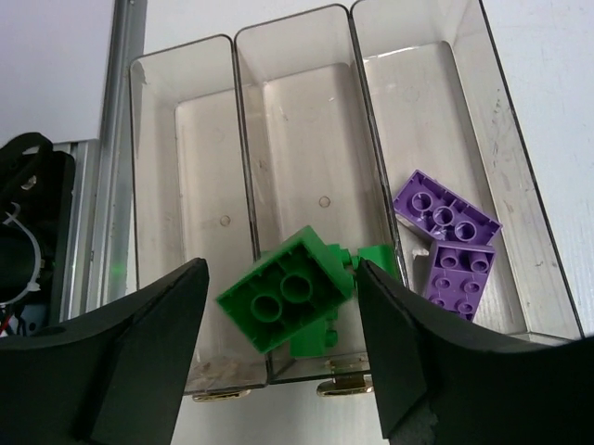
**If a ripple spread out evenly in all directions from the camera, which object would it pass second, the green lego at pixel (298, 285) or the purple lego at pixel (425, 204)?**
The purple lego

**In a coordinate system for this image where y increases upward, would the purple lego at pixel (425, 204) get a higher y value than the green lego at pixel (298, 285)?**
Yes

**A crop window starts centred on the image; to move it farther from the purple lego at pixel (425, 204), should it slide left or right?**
Left

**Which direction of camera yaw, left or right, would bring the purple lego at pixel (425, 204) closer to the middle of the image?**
Right

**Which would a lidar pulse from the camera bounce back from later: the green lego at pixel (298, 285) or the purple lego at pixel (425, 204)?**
The purple lego

